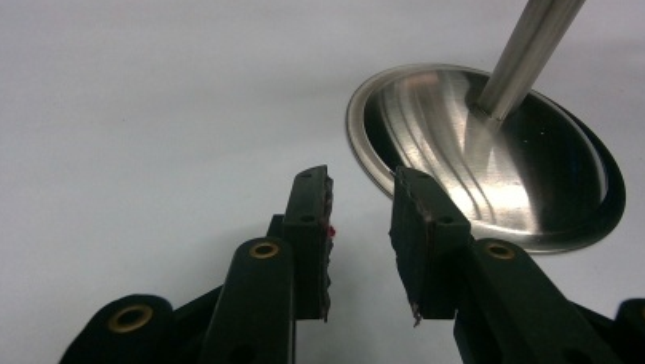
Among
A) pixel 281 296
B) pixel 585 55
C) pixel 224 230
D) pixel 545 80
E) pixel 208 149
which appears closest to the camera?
pixel 281 296

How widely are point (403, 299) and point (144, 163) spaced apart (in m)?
0.124

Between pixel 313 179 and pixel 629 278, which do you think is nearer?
pixel 313 179

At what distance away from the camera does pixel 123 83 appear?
194mm

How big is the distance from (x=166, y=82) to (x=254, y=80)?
4.9 centimetres

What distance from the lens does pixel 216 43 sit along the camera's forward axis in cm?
23.3

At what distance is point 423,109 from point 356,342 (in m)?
0.134

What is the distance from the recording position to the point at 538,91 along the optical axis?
0.232 meters

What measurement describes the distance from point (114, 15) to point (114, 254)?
200 mm

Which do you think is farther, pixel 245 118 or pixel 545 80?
pixel 545 80

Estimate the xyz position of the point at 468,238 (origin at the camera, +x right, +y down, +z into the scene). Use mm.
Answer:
(32, 12, 75)

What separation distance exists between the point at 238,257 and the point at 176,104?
0.143 m

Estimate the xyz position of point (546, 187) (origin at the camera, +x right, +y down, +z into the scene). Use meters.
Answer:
(0.108, 0.003, 0.163)

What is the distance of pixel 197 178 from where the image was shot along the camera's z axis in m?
0.153

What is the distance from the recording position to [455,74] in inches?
8.84

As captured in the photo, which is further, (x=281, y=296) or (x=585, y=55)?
(x=585, y=55)

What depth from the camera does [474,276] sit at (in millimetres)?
67

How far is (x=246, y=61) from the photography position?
8.71 inches

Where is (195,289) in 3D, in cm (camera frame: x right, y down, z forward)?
(-4.3, 3.7, 11.9)

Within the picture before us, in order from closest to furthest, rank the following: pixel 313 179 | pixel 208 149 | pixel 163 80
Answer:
pixel 313 179
pixel 208 149
pixel 163 80

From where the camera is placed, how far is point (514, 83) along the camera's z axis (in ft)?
0.532

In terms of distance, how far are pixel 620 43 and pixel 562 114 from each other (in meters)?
0.174

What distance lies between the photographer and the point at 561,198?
160 mm
